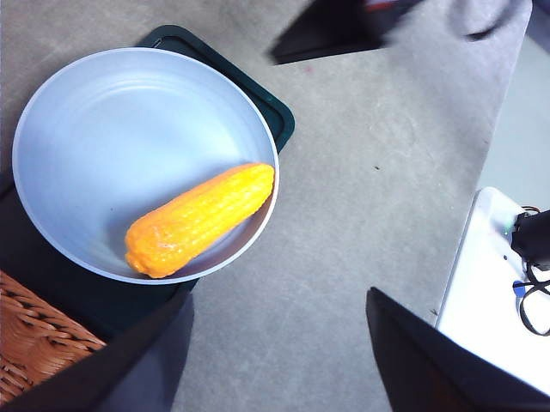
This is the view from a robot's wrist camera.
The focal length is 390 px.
Query: From the camera's view, compared with the white box at (x=490, y=275), is the corn right or left?
Result: left
Query: Seen from the camera, does the corn have to move closer or farther to get over to the white box at (x=490, y=275)?
Result: farther
